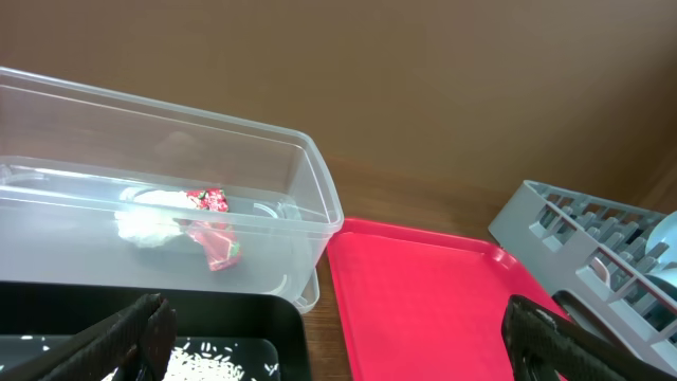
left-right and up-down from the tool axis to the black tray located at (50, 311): 7 inches left; 4 inches down.
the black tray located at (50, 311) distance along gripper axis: 4 inches.
